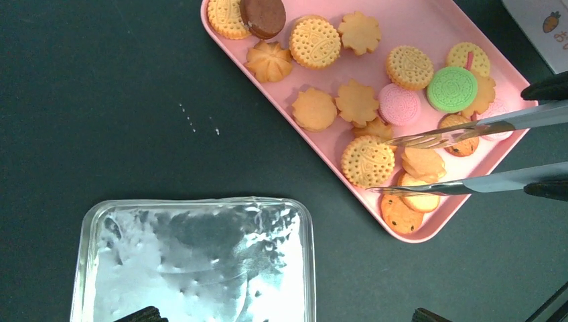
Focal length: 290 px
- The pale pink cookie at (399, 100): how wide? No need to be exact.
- 4 cm
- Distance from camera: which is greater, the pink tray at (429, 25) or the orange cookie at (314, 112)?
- The pink tray
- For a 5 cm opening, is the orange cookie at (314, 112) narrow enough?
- Yep
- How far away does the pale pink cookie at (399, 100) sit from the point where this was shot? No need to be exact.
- 28 cm
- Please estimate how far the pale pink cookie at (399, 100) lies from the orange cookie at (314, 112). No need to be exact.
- 9 cm
